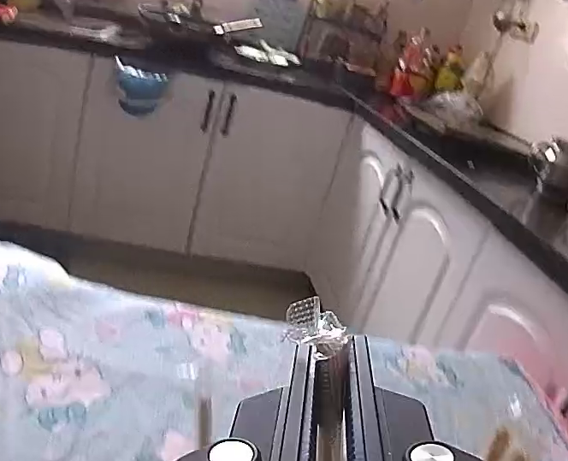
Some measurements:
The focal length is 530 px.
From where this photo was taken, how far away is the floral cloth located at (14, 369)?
1.5 ft
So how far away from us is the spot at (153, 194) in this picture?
5.4 ft
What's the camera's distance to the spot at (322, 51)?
6.5 ft
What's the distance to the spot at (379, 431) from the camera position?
0.3 ft
